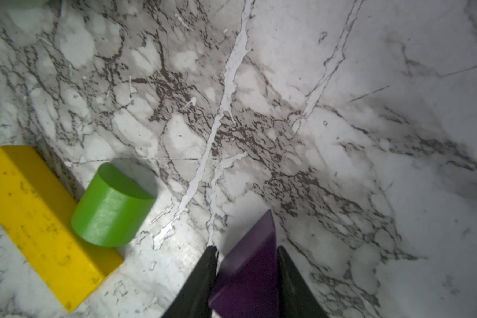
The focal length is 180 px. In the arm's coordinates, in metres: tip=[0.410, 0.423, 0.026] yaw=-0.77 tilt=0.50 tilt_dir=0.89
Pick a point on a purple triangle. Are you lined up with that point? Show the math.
Purple triangle: at (253, 272)
Spot straight below the gripper: (247, 259)
Error right in the image ≈ 0.003 m
Error up in the image ≈ 0.006 m, ignoring height (the point only appears below the landing spot because of the viewpoint)
Image right, in the arm's axes = (cos(yaw), sin(yaw)) = (cos(-0.77), sin(-0.77)) = (0.718, -0.696)
Image up, in the arm's axes = (-sin(yaw), cos(yaw)) = (0.696, 0.718)
Move = error right * image right + error up * image up = 0.003 * (0.718, -0.696) + 0.006 * (0.696, 0.718) = (0.006, 0.002) m
Target = tip + move = (0.410, 0.423) + (0.006, 0.002) = (0.416, 0.425) m
Length of the move = sqrt(0.006^2 + 0.002^2) = 0.006 m
Lined up (within 0.02 m)? 0.006 < 0.02, so yes
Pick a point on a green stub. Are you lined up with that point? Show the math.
Green stub: at (111, 206)
Spot straight below the gripper: (247, 259)
Error right in the image ≈ -0.070 m
Error up in the image ≈ 0.026 m
Image right, in the arm's axes = (cos(yaw), sin(yaw)) = (cos(-0.77), sin(-0.77)) = (0.718, -0.696)
Image up, in the arm's axes = (-sin(yaw), cos(yaw)) = (0.696, 0.718)
Move = error right * image right + error up * image up = -0.070 * (0.718, -0.696) + 0.026 * (0.696, 0.718) = (-0.032, 0.067) m
Target = tip + move = (0.410, 0.423) + (-0.032, 0.067) = (0.378, 0.490) m
Length of the move = sqrt((-0.032)^2 + 0.067^2) = 0.074 m
Lined up (within 0.02 m)? 0.074 >= 0.02, so no
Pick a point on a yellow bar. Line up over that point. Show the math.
Yellow bar: at (42, 217)
Spot straight below the gripper: (247, 259)
Error right in the image ≈ -0.109 m
Error up in the image ≈ 0.019 m
Image right, in the arm's axes = (cos(yaw), sin(yaw)) = (cos(-0.77), sin(-0.77)) = (0.718, -0.696)
Image up, in the arm's axes = (-sin(yaw), cos(yaw)) = (0.696, 0.718)
Move = error right * image right + error up * image up = -0.109 * (0.718, -0.696) + 0.019 * (0.696, 0.718) = (-0.065, 0.090) m
Target = tip + move = (0.410, 0.423) + (-0.065, 0.090) = (0.345, 0.513) m
Length of the move = sqrt((-0.065)^2 + 0.090^2) = 0.111 m
Lined up before the move (within 0.02 m)? 0.111 >= 0.02, so no
